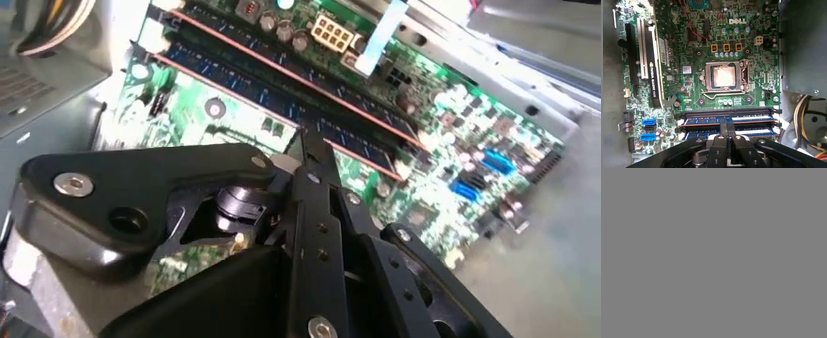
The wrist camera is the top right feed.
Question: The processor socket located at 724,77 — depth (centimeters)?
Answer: 21.1 cm

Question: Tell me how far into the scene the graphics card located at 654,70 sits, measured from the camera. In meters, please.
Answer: 0.144 m

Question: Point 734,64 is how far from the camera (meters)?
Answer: 0.210 m

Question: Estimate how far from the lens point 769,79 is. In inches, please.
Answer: 8.6 in

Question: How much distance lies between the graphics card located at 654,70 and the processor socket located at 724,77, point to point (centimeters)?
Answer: 10.3 cm

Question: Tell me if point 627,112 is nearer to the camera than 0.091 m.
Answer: no

